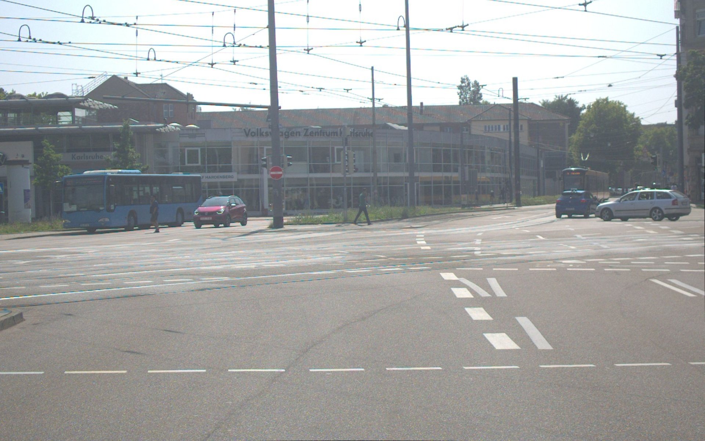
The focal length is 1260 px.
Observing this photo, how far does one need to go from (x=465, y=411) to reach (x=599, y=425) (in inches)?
41.5

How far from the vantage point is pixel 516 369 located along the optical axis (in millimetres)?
11392

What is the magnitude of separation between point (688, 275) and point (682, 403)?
13312 mm

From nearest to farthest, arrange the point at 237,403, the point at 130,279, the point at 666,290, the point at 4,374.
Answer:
the point at 237,403
the point at 4,374
the point at 666,290
the point at 130,279

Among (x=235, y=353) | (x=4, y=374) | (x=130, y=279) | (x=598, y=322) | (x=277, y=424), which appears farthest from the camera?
(x=130, y=279)

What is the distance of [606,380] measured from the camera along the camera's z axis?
10.6m

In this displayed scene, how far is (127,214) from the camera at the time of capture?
6160 cm

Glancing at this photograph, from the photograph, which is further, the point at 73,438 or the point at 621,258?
the point at 621,258

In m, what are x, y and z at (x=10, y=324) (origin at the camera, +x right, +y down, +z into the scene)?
(-3.82, 1.22, 14.16)

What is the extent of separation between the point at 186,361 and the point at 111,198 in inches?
2077

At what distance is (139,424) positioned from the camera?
8470mm

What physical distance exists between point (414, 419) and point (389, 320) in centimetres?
683

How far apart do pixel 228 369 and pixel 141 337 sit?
2.76 m

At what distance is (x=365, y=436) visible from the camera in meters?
8.10

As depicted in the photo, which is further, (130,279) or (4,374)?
(130,279)

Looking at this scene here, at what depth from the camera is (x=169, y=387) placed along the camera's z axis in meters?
10.2

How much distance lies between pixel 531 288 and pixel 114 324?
24.2ft

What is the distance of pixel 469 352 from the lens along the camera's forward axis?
41.4ft

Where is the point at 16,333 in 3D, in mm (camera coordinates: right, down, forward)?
(-3678, 1287, 13883)

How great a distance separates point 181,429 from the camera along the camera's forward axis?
8.30 meters

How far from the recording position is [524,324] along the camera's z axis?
1487 cm

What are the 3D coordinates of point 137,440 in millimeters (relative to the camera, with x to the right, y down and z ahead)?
(-1337, 1399, 7894)

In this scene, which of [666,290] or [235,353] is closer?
[235,353]
